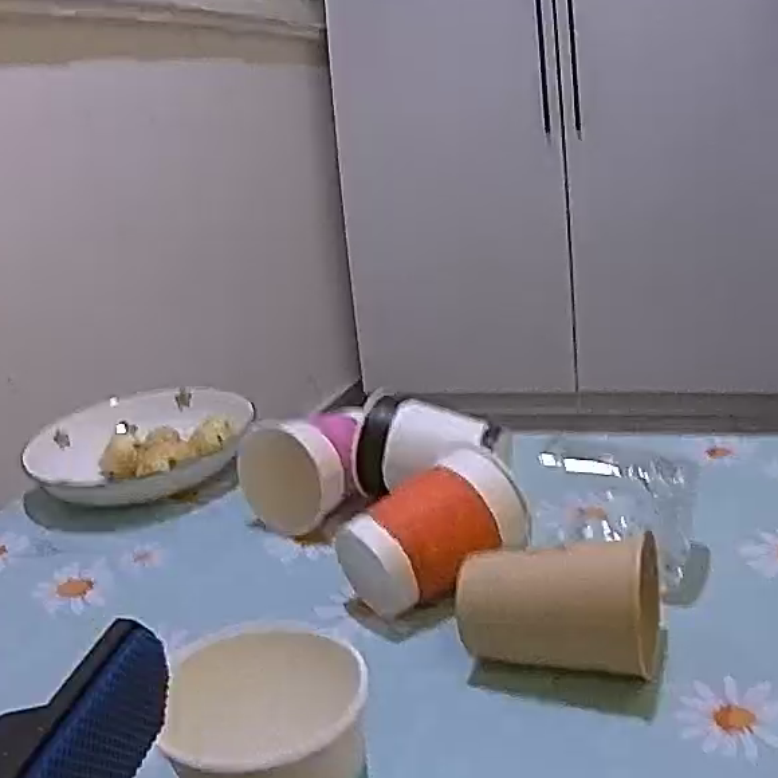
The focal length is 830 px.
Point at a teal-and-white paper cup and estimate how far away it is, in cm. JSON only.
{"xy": [274, 774], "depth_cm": 21.5}
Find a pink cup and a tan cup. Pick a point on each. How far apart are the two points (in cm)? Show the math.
Pink cup: at (297, 464), depth ≈ 51.4 cm
Tan cup: at (557, 604), depth ≈ 35.4 cm
Difference across the image ≈ 16.0 cm
Depth difference = 51.4 − 35.4 = 16.0 cm
Distance = √(difference across the image² + depth difference²) = √(16.0² + 16.0²) = 22.6 cm
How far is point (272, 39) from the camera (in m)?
1.491
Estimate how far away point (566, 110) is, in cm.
160.3
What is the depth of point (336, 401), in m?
1.846
